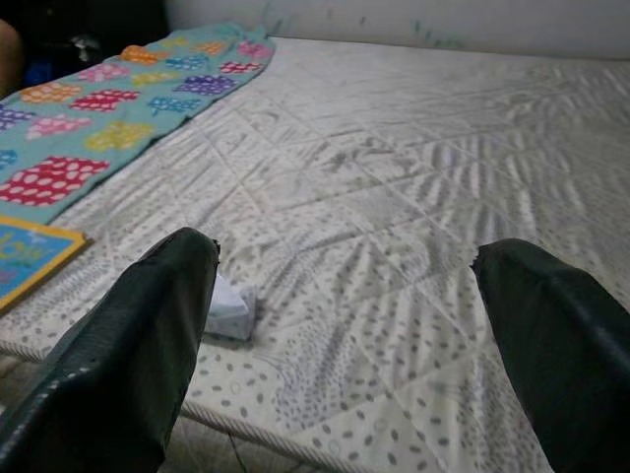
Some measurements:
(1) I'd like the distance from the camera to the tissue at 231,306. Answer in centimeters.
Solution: ~37.5 cm
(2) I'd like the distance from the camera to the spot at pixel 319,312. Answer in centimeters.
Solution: ~42.1 cm
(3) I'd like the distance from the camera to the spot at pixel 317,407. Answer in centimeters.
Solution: ~33.9 cm
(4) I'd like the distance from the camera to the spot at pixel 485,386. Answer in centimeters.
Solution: ~35.4 cm
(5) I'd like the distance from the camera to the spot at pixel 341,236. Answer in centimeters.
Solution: ~52.2 cm
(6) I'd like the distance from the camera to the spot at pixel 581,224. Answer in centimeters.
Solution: ~55.3 cm
